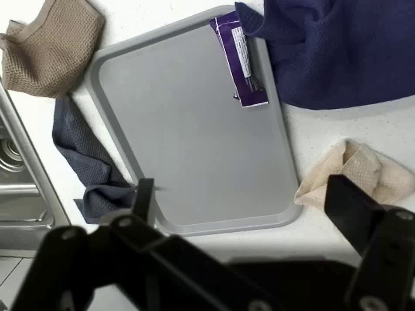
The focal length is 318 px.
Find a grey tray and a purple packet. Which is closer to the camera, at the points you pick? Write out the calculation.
Grey tray: at (178, 130), depth: about 57.3 cm
Purple packet: at (240, 60), depth: about 45.7 cm
Depths: 45.7 < 57.3
Closer: purple packet
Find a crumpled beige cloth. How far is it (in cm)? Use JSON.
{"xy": [370, 170], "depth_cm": 49.6}
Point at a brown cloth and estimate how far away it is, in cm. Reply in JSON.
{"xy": [55, 47], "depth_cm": 51.2}
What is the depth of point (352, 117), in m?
0.50
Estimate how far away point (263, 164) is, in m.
0.57
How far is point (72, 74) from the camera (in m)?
0.51
